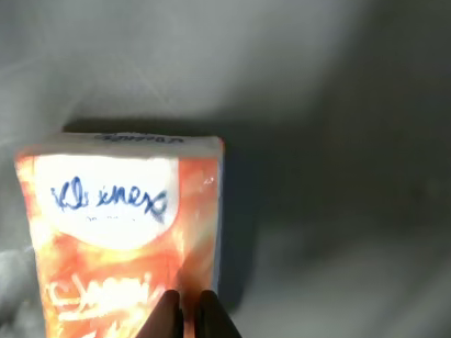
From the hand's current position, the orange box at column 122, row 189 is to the left.
